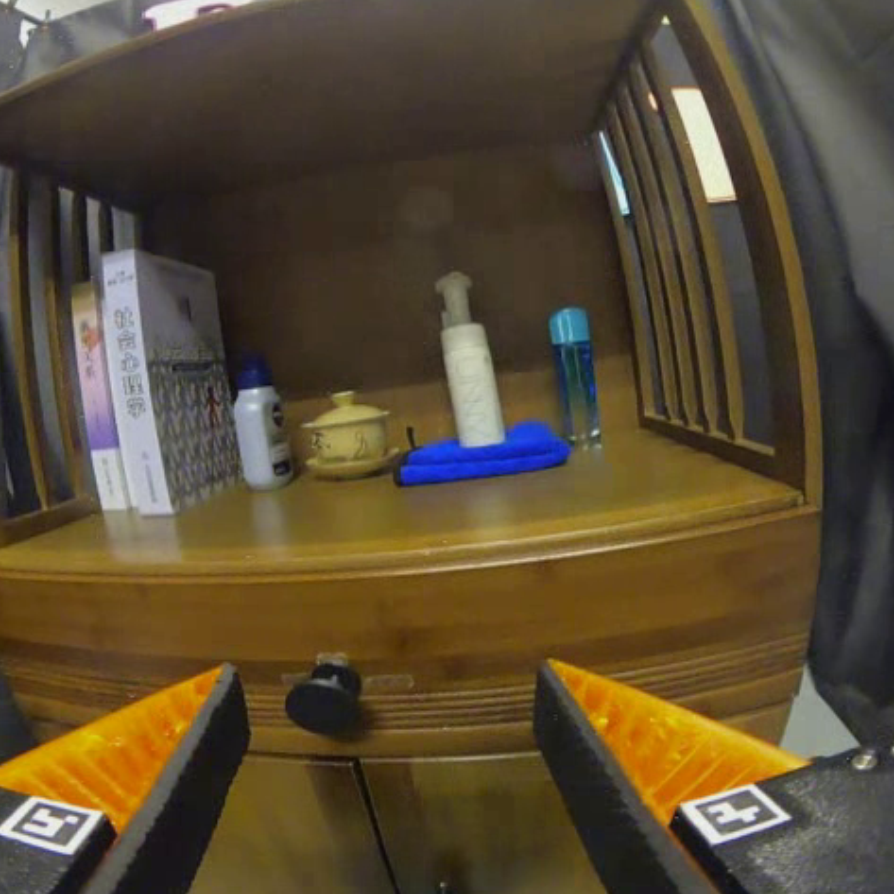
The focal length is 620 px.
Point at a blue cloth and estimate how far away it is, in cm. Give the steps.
Pixel: (526, 450)
Opposite edges: (403, 463), (564, 442)
Size in pixels = √((564 − 403)² + (463 − 442)²) = 162 px
True size ≈ 13.0 cm
Distance = focal length × true size ÷ size in pixels = 620 × 13.0 ÷ 162 = 49.8 cm
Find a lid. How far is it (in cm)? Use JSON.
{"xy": [350, 409], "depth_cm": 55.6}
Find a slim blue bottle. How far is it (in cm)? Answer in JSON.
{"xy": [567, 327], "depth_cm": 52.8}
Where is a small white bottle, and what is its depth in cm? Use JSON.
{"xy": [257, 418], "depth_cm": 53.7}
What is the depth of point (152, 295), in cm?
49.2
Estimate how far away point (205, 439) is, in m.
0.55
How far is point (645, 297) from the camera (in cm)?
52.1
